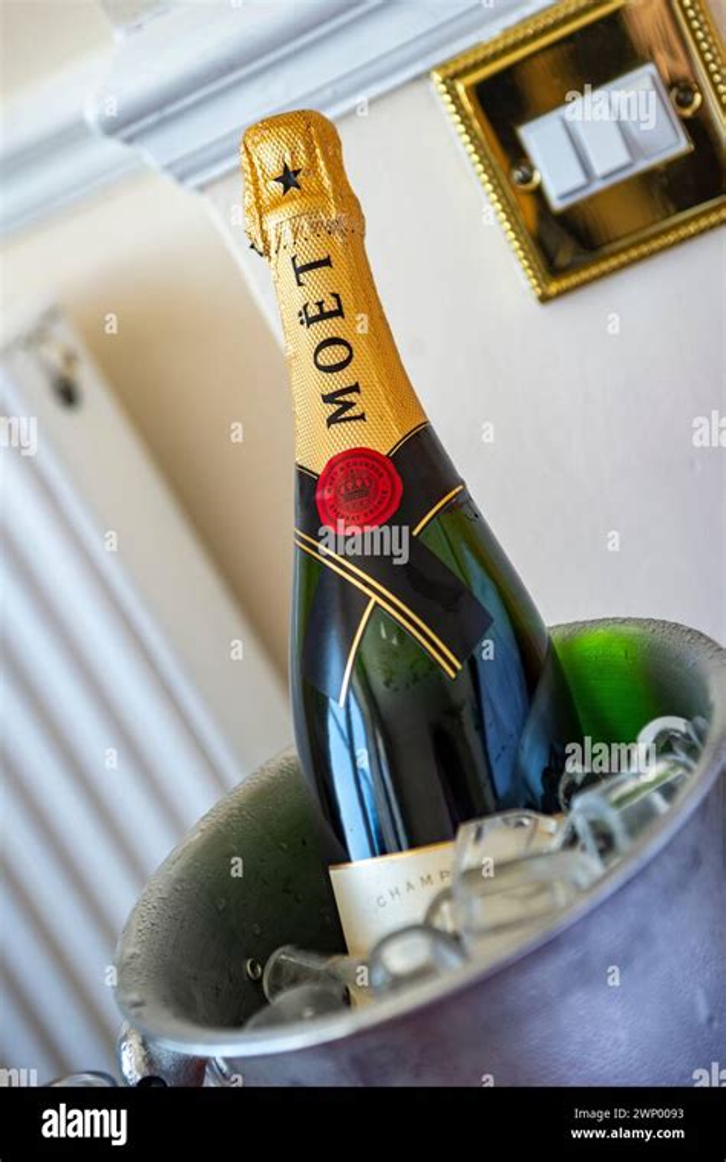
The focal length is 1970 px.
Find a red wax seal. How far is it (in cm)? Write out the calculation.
Pixel: (357, 490)
Endpoints: (319, 512), (394, 469)
Apparent size = sqrt((394 - 319)^2 + (512 - 469)^2) = 86 px
Real size ≈ 2.8 cm
Depth = focal length * real size / apparent size = 1970 * 2.8 / 86 = 64.1 cm
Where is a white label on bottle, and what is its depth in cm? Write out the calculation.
Pixel: (418, 881)
Endpoints: (339, 914), (559, 816)
Apparent size = sqrt((559 - 339)^2 + (914 - 816)^2) = 241 px
Real size ≈ 7.2 cm
Depth = focal length * real size / apparent size = 1970 * 7.2 / 241 = 58.9 cm
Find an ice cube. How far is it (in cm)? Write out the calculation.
Pixel: (518, 896)
Endpoints: (457, 925), (598, 862)
Apparent size = sqrt((598 - 457)^2 + (925 - 862)^2) = 154 px
Real size ≈ 3.8 cm
Depth = focal length * real size / apparent size = 1970 * 3.8 / 154 = 48.6 cm
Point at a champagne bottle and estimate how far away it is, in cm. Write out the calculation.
Pixel: (389, 571)
Endpoints: (297, 112), (444, 884)
Apparent size = sqrt((444 - 297)^2 + (884 - 112)^2) = 786 px
Real size ≈ 25.0 cm
Depth = focal length * real size / apparent size = 1970 * 25.0 / 786 = 62.7 cm
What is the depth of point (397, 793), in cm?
62.0
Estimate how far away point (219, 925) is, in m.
0.587
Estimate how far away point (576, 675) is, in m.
0.641
